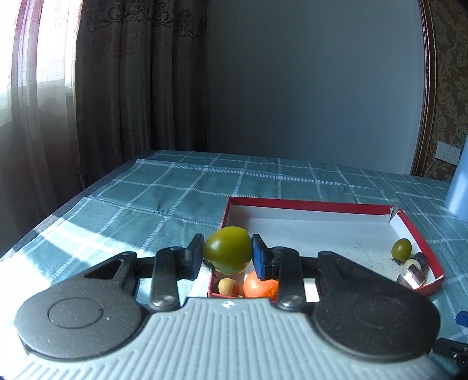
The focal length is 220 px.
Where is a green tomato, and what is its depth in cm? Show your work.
Location: (228, 248)
Endpoints: (214, 267), (246, 231)
Size in pixels = sqrt((246 - 214)**2 + (267 - 231)**2) = 48 px
Real size ~ 2.9 cm
Depth = focal length * real size / size in pixels = 220 * 2.9 / 48 = 13.3 cm
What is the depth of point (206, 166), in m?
0.529
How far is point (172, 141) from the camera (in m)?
1.004
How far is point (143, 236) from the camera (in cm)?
29.3
